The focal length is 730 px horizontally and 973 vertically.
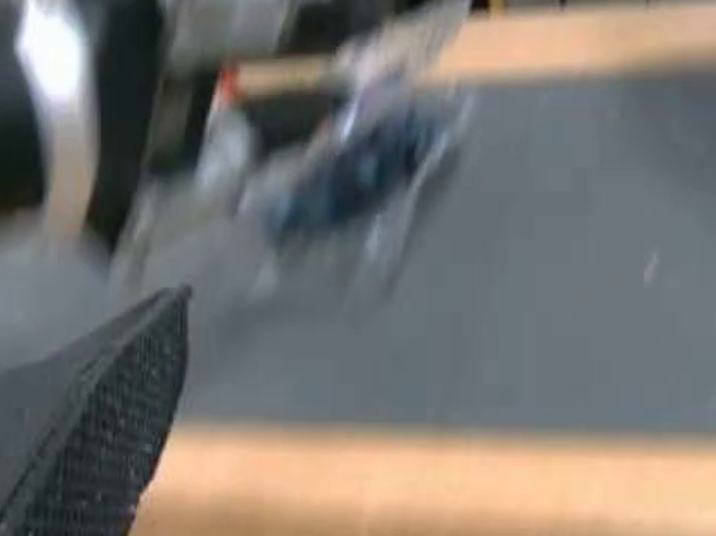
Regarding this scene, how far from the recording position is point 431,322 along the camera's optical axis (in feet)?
1.029

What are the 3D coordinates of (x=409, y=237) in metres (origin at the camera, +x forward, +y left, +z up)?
(0.385, -0.028, 0.012)

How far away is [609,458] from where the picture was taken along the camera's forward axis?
231 mm

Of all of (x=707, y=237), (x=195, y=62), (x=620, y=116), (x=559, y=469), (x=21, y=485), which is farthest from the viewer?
(x=620, y=116)

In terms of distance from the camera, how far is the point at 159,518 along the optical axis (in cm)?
25.4

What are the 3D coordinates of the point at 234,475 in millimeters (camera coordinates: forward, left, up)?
(257, 42, -53)

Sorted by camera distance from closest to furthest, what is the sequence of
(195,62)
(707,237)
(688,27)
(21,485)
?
(21,485) < (195,62) < (707,237) < (688,27)

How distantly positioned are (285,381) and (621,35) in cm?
52.5

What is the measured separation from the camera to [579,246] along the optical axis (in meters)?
0.350

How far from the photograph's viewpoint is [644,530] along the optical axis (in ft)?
0.682

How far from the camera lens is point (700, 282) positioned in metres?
0.307

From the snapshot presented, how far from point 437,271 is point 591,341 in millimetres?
88

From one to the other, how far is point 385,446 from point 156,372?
15.2 cm

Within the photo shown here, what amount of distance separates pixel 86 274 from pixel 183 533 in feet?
0.597

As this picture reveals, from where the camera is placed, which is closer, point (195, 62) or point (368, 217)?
point (195, 62)

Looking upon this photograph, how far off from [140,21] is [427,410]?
143 millimetres

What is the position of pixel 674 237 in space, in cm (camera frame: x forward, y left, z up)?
(34.3, -15.4, 1.1)

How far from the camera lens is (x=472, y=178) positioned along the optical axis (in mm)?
440

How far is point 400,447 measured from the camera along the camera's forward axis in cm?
25.4

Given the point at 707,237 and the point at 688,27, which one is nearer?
the point at 707,237

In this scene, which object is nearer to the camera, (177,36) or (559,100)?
(177,36)

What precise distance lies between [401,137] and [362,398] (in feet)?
0.626

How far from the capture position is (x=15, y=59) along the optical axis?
0.804 ft
